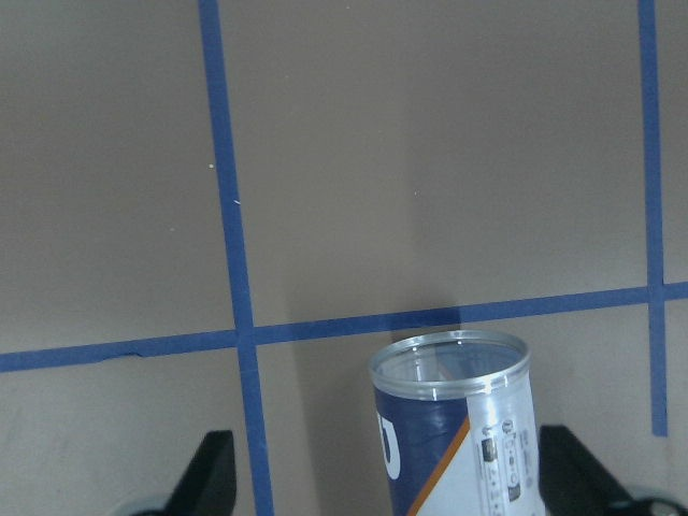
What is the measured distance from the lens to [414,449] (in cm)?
22.3

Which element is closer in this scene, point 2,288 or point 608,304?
point 2,288

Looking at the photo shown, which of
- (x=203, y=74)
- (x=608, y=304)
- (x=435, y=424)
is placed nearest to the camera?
(x=435, y=424)

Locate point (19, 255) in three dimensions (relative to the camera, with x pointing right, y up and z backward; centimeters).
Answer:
(-16.7, 0.2, -25.6)

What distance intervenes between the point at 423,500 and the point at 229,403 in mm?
113

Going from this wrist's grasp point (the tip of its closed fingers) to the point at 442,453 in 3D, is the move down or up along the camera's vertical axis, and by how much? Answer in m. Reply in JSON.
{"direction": "down", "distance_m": 0.027}

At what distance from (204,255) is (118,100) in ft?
0.293

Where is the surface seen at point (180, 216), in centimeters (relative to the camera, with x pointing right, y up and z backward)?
(-8.7, 2.3, -26.1)

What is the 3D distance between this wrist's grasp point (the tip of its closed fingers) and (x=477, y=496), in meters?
0.087

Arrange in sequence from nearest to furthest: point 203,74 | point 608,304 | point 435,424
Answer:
point 435,424 < point 203,74 < point 608,304

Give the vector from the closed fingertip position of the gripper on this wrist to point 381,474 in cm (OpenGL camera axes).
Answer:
(0.8, -6.5, -12.3)

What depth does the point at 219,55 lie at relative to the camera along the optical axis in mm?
256

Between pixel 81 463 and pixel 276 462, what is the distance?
4.10 inches

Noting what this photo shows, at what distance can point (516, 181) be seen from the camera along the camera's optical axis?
0.276 metres

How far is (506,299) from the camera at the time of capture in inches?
11.05

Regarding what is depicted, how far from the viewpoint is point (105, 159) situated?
256 mm

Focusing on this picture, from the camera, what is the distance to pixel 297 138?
0.865 feet

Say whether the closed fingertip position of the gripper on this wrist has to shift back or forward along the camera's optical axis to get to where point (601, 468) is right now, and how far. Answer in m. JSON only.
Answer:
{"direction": "back", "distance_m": 0.042}

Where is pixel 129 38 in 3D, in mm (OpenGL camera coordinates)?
(-109, 112, -251)

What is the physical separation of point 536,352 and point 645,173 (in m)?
0.118

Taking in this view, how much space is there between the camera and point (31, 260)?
256 millimetres

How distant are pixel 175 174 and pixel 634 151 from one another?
0.253 m

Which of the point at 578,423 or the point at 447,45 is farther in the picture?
the point at 578,423

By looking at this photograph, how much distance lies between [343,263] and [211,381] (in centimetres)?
9.5

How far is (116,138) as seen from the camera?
255 millimetres

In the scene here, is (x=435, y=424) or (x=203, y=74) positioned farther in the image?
(x=203, y=74)

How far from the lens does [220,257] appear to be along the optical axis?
265 mm
